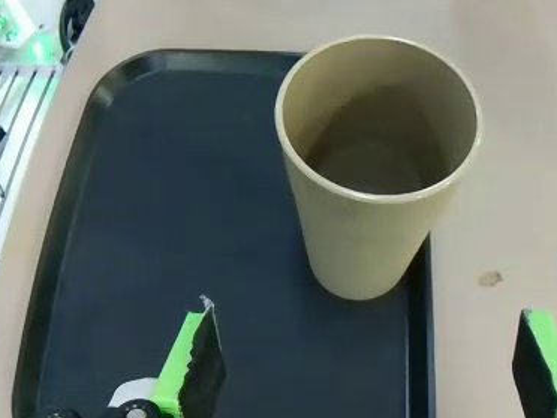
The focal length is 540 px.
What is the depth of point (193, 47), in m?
0.447
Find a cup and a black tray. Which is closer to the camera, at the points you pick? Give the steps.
Cup: pixel (378, 117), depth ≈ 28.3 cm
Black tray: pixel (175, 211), depth ≈ 36.7 cm
Depths: 28.3 < 36.7
Closer to the camera: cup
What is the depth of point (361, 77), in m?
0.257
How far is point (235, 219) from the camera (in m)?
0.367
